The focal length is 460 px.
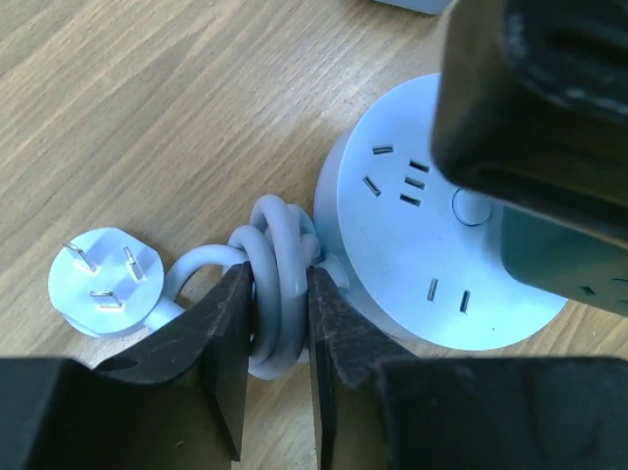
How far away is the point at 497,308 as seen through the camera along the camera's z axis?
15.8 cm

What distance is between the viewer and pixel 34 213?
6.65 inches

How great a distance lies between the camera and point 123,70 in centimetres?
17.9

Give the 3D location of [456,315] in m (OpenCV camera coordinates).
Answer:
(0.047, 0.027, 0.155)

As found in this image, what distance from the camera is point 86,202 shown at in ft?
0.56

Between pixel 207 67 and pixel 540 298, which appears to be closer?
pixel 540 298

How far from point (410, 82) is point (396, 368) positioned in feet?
0.48

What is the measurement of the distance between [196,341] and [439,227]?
100mm

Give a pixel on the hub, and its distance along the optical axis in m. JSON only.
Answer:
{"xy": [425, 242], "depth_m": 0.156}

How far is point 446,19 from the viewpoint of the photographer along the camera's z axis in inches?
8.05

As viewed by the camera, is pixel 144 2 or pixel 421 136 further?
pixel 144 2

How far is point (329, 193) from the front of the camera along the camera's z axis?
16.0 cm

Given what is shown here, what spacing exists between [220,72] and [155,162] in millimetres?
46

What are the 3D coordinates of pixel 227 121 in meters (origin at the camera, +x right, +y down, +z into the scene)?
(-0.035, -0.046, 0.184)

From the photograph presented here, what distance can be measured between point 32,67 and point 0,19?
0.076 feet

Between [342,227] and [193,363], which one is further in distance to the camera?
[342,227]

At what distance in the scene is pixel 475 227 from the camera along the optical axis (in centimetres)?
16.1

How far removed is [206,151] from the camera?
0.18m
